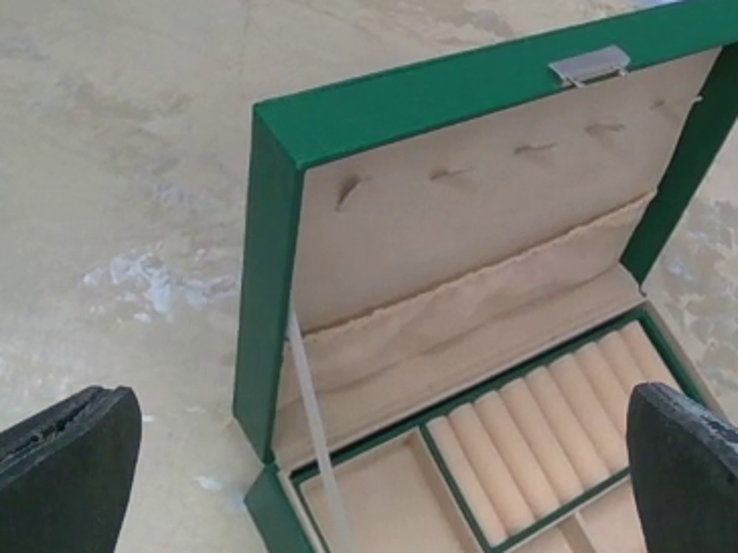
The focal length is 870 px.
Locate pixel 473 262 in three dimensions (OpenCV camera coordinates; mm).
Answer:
(46, -6, 377)

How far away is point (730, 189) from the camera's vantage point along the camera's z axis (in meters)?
0.604

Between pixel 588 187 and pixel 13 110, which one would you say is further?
pixel 13 110

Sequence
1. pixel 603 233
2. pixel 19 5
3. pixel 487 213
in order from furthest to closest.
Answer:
pixel 19 5
pixel 603 233
pixel 487 213

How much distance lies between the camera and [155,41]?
0.525 m

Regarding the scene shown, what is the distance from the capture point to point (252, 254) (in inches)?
11.58

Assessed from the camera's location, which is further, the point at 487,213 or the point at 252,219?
the point at 487,213

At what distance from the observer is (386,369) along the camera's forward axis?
39.5 cm

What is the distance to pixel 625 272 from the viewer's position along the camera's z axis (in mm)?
465

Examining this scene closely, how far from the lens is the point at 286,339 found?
0.304 metres

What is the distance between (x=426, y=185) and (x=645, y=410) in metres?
0.191

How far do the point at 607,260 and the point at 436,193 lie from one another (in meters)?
0.164

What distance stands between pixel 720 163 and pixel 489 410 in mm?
319

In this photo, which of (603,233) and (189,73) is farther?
(189,73)

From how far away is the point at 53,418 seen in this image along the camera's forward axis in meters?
0.124

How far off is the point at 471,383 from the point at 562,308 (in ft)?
0.232

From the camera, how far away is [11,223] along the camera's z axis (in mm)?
448

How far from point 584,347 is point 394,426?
0.375ft

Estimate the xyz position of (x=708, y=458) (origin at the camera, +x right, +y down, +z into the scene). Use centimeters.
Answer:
(4.2, 2.3, 10.6)

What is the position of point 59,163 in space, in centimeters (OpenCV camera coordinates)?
(-16.3, -6.0, 47.2)

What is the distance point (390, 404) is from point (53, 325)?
17.0cm

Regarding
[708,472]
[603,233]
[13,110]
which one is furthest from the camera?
[13,110]

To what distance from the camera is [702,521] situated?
0.355 feet
